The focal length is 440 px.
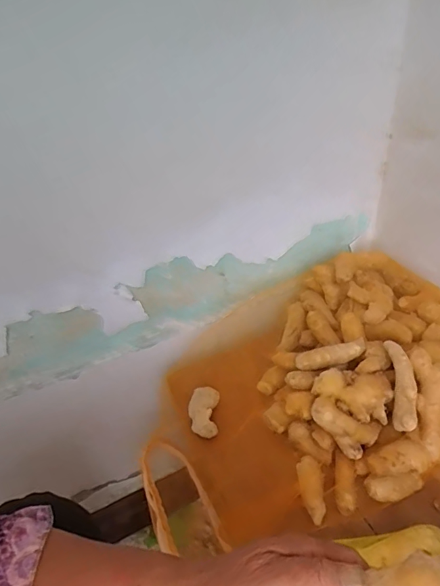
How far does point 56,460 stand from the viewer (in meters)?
0.737

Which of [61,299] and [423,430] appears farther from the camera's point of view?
[61,299]

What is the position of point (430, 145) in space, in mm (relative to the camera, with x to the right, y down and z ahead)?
(309, -217, 645)

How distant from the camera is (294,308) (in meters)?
0.686

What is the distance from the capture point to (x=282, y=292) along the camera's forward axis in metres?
0.723

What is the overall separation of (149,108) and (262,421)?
0.369m

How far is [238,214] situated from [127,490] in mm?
559

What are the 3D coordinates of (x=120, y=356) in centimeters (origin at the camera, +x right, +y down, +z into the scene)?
(-15.2, 9.7, 66.8)

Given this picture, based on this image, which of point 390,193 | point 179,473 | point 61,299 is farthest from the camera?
point 179,473

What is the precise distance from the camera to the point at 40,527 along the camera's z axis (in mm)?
334

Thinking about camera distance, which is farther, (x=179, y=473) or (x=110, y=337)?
(x=179, y=473)

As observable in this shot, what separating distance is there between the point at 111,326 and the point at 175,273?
122mm

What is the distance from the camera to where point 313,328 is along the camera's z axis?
2.030 ft

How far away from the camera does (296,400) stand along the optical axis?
1.677 feet

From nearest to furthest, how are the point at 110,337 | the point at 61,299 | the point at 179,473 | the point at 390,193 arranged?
the point at 61,299 → the point at 110,337 → the point at 390,193 → the point at 179,473

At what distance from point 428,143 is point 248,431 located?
0.488 meters

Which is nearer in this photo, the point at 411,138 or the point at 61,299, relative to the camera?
the point at 61,299

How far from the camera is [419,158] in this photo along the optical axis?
66.6 centimetres

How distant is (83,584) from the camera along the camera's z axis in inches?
11.75

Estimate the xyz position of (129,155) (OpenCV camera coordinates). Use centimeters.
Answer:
(-8.2, -12.4, 39.8)

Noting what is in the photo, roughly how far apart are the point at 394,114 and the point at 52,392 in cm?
64.8

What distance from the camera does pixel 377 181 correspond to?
710mm

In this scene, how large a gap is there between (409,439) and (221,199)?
0.356m
